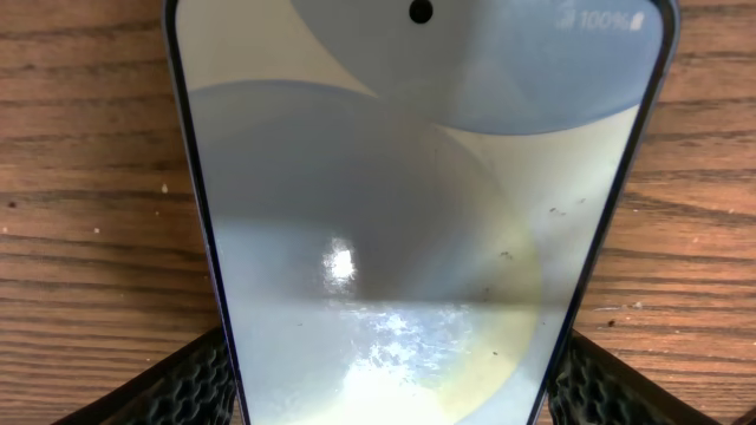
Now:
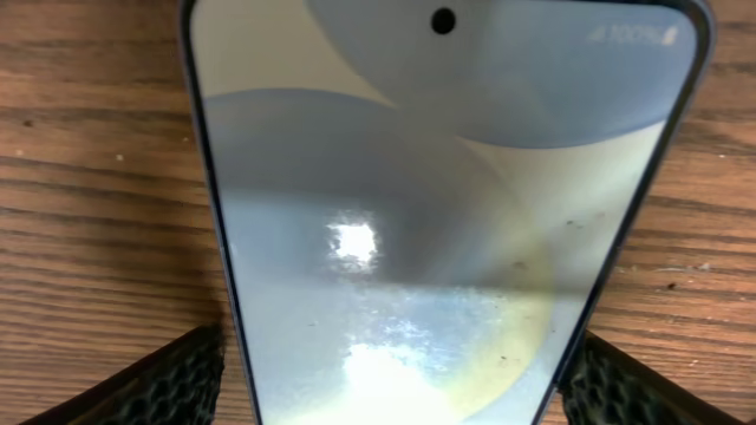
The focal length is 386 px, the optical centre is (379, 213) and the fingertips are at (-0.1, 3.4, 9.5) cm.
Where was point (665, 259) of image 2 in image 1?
[602, 299]
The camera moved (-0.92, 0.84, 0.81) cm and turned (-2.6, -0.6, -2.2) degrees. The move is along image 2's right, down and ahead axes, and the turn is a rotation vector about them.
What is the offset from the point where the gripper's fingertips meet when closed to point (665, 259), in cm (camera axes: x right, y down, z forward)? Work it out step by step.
In image 1: (602, 299)
Lens distortion: small
Without the rotation = (602, 299) rotated by (2.6, 0.6, 2.2) degrees = (602, 290)
Shift in x = 602 - 665 = -63 px
Pixels from centre = 602 - 379 = 223 px
Depth = (focal length * move right - pixels from centre * move ahead) / shift = (386 * (-0.92) - 223 * 0.81) / (-63) = (-355.12 - 180.63) / (-63) = -535.75 / (-63) = 8.5 cm
Right of the camera = (x - centre x) * depth / focal length = (665 - 379) * 8.5 / 386 = 6.3 cm
Down from the camera = (y - centre y) * depth / focal length = (259 - 213) * 8.5 / 386 = 1.0 cm
Offset = (right, down, depth) - fingertips = (6.3, 1.0, 8.5) - (-0.1, 3.4, 9.5) = (6.4, -2.4, -1.0) cm
Is that point where the fingertips would close? no
